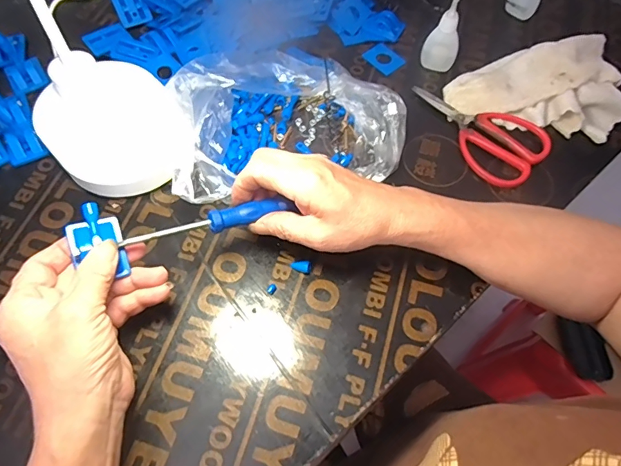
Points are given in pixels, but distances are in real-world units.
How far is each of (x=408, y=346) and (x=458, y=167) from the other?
189 millimetres

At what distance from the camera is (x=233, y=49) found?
48.6cm

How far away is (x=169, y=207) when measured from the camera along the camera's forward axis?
0.409 m

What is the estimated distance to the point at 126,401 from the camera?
29.1cm

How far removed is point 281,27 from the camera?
0.507 meters

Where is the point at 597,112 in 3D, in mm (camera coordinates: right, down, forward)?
(297, -125, 455)

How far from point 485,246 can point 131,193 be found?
0.310 metres

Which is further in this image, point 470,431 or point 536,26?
point 536,26

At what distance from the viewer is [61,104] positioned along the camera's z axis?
0.426 metres

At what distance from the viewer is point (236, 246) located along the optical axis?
39.3cm

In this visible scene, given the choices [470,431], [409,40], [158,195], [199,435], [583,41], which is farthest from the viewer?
[409,40]

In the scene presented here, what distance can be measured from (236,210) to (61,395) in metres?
0.166

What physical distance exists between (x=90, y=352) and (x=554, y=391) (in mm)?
702

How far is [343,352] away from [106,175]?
0.262 m

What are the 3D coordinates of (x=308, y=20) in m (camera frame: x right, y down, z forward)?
(-0.002, -0.246, 0.513)

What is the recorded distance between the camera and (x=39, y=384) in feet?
0.847

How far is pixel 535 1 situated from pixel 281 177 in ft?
1.352

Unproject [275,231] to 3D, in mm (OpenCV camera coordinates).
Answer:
(-27, -1, 350)

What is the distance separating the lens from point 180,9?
52.7cm

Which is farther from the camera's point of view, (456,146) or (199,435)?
(456,146)

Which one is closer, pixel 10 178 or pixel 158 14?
pixel 10 178

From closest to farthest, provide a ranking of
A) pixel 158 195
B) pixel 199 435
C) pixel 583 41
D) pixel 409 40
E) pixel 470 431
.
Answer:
pixel 470 431 → pixel 199 435 → pixel 158 195 → pixel 583 41 → pixel 409 40

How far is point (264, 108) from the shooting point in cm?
45.5
